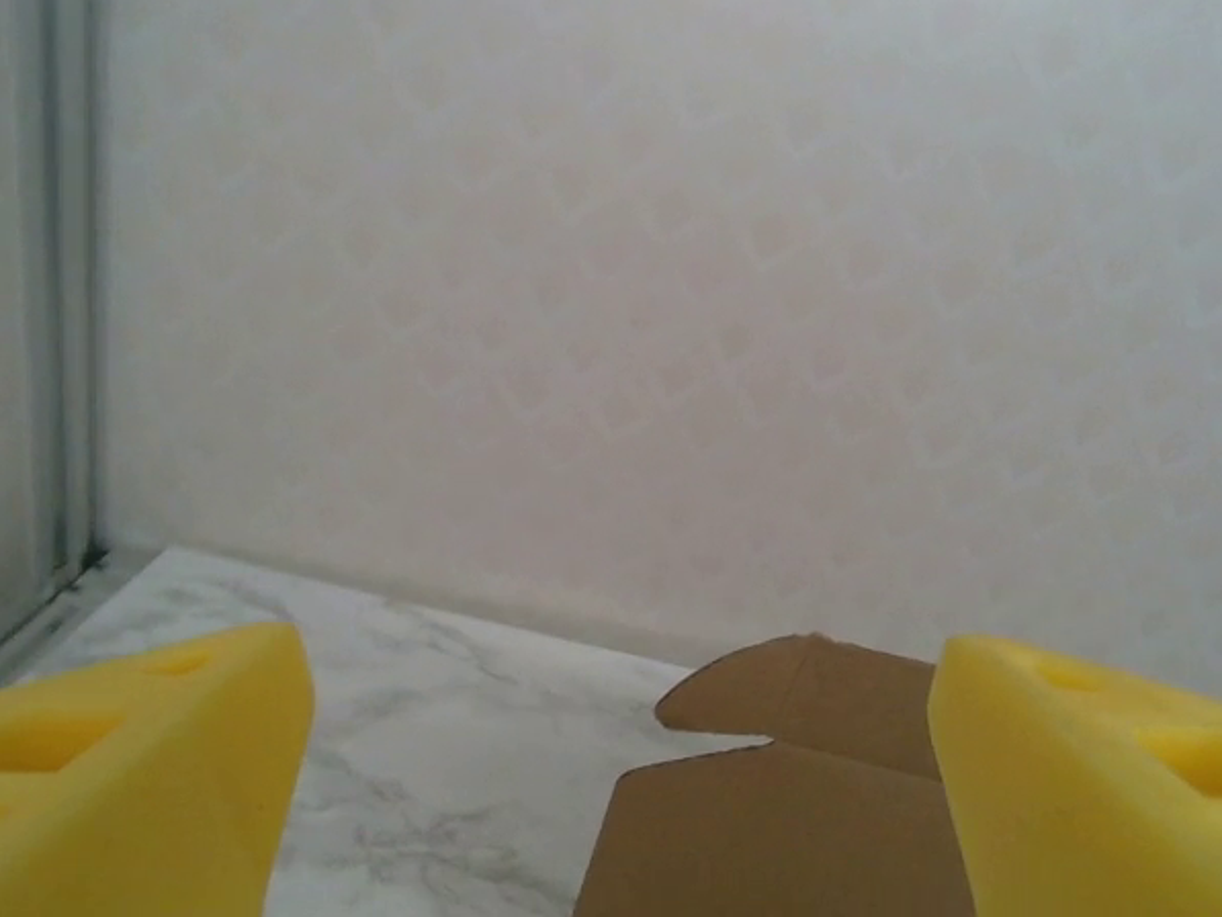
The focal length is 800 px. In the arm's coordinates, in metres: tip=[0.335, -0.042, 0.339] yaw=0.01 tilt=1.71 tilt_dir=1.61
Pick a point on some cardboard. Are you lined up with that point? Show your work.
Cardboard: pixel (825, 819)
Spot straight below the gripper: below the picture
Offset right in the picture ≈ 0.100 m
Offset up in the picture ≈ 0.120 m
Picture right, in the arm's axes = (cos(yaw), sin(yaw)) = (cos(0.01), sin(0.01)) = (1.000, 0.010)
Picture up, in the arm's axes = (-sin(yaw), cos(yaw)) = (-0.010, 1.000)
Move = offset right × picture right + offset up × picture up = 0.100 × (1.000, 0.010) + 0.120 × (-0.010, 1.000) = (0.099, 0.121) m
Goal = tip + move = (0.335, -0.042) + (0.099, 0.121) = (0.434, 0.079) m
Distance to move = √(0.099² + 0.121²) = 0.156 m
Lined up (within 0.02 m)? 0.156 ≥ 0.02, so no
